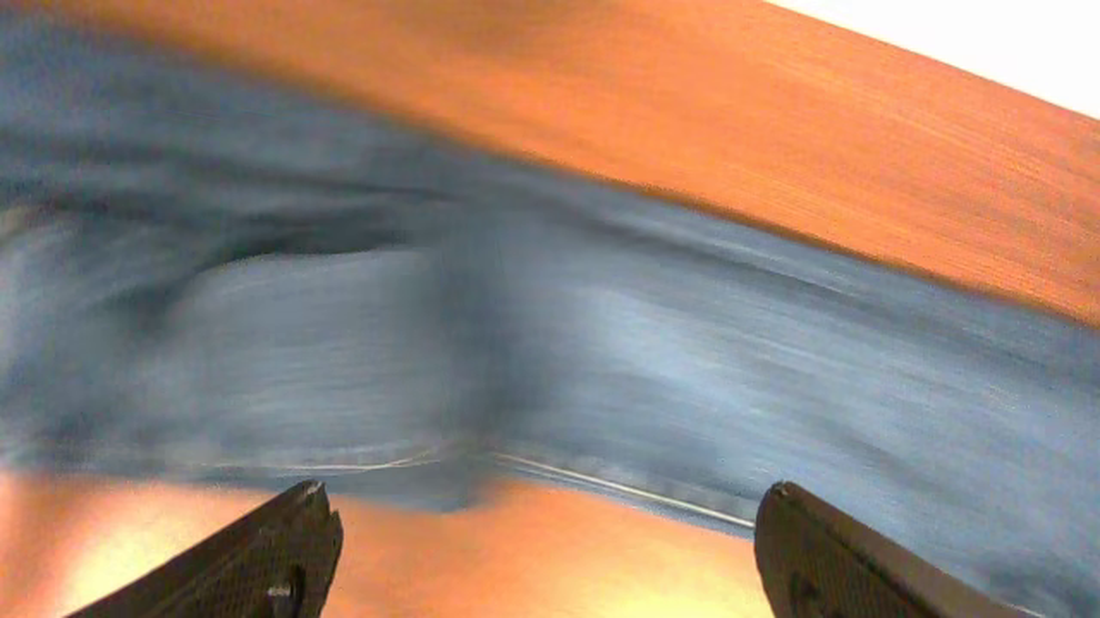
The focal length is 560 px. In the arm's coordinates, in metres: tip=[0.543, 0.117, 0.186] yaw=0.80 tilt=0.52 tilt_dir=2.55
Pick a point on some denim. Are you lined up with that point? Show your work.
Denim: at (337, 301)
Going straight down, the gripper lands at: (584, 404)
Gap right in the picture ≈ -0.136 m
Gap up in the picture ≈ 0.054 m
Picture right, in the arm's axes = (cos(yaw), sin(yaw)) = (cos(0.80), sin(0.80)) = (0.697, 0.717)
Picture up, in the arm's axes = (-sin(yaw), cos(yaw)) = (-0.717, 0.697)
Move = gap right × picture right + gap up × picture up = -0.136 × (0.697, 0.717) + 0.054 × (-0.717, 0.697) = (-0.134, -0.060) m
Target = tip + move = (0.543, 0.117) + (-0.134, -0.060) = (0.409, 0.057) m
Length of the move = √((-0.134)² + (-0.060)²) = 0.147 m
Lined up (within 0.02 m)? 0.147 ≥ 0.02, so no
